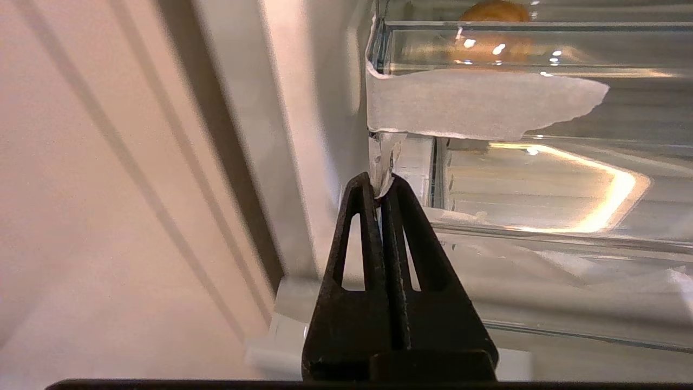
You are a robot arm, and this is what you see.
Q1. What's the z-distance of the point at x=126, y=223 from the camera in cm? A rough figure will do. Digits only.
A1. 25

